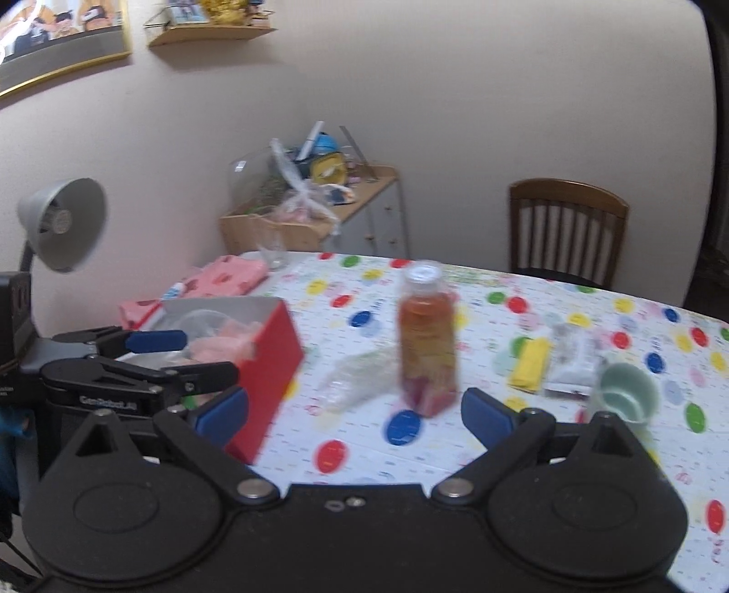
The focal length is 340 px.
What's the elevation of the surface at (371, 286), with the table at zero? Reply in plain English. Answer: It's 0.0 cm up.
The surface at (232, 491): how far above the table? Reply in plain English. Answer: It's 30.2 cm up.
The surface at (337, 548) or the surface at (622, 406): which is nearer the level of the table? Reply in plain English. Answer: It's the surface at (622, 406).
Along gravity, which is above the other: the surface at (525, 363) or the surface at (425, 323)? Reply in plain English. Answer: It's the surface at (425, 323).
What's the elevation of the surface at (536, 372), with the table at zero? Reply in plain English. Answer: It's 1.7 cm up.
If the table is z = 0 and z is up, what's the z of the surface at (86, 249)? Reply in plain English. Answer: It's 27.5 cm up.
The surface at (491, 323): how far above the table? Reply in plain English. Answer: It's 0.0 cm up.
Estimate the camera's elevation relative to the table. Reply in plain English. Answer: The camera is at 35.6 cm.
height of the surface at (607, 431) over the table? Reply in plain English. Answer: Its height is 27.5 cm.
